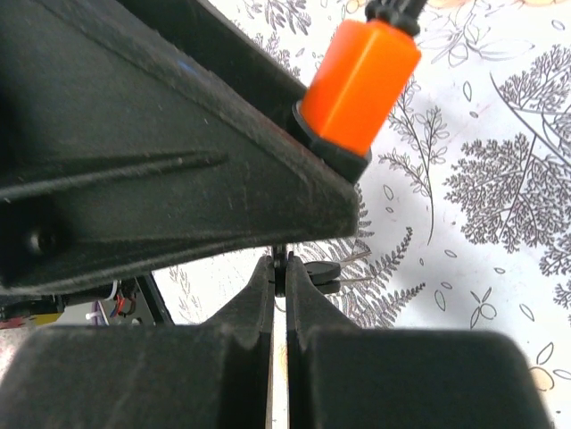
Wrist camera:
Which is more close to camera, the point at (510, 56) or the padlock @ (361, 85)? the padlock @ (361, 85)
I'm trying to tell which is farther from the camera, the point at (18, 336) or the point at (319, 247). the point at (18, 336)
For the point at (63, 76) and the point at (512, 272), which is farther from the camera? the point at (512, 272)
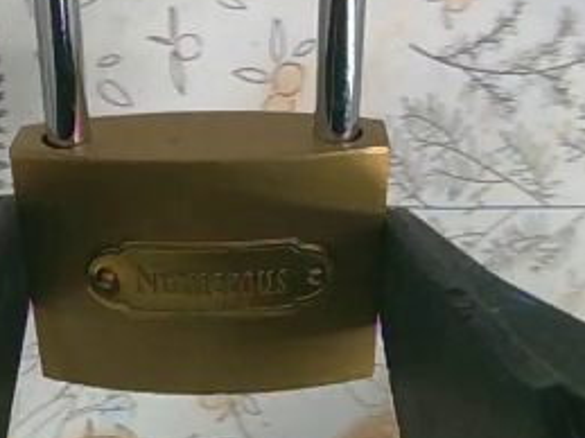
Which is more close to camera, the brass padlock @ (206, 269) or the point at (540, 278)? the brass padlock @ (206, 269)
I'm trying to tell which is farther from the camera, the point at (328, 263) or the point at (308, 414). the point at (308, 414)
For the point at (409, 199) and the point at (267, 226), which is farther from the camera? the point at (409, 199)
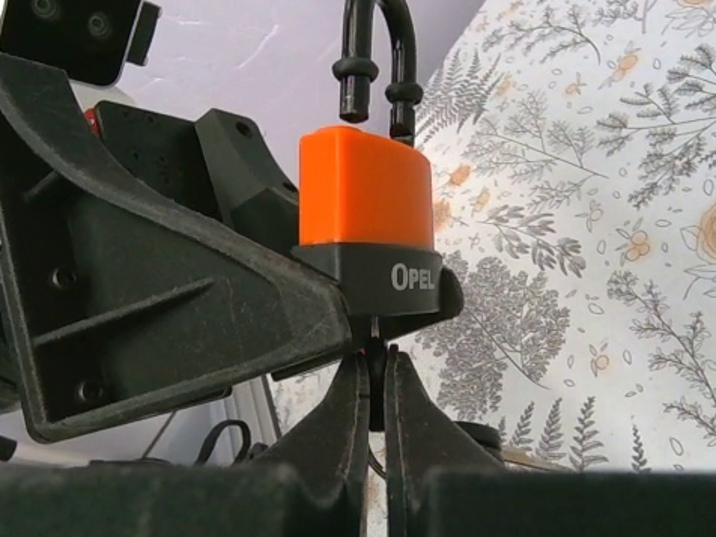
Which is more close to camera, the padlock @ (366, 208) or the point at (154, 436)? the padlock @ (366, 208)
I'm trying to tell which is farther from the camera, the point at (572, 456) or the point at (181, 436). the point at (181, 436)
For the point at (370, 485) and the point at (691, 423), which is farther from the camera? the point at (691, 423)
